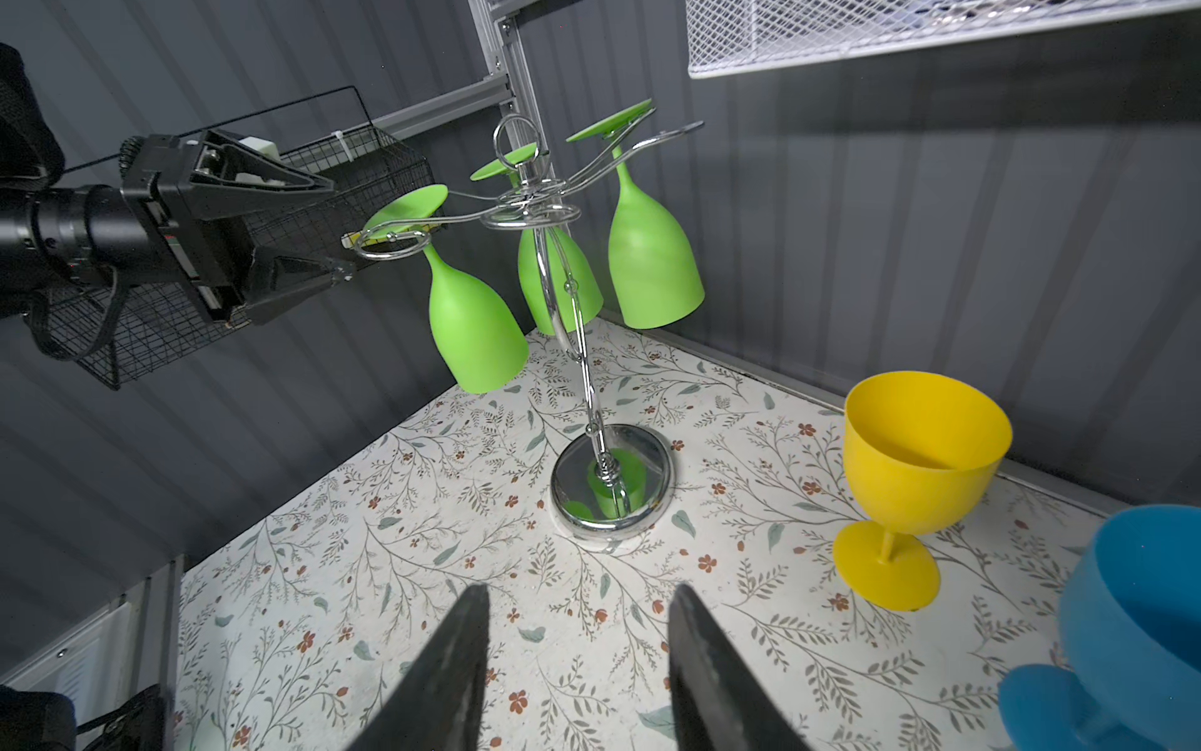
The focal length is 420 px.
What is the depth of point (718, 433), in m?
0.51
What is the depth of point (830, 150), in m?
0.40
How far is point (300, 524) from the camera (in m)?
0.58
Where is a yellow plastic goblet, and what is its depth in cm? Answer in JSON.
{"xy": [927, 431], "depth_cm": 30.7}
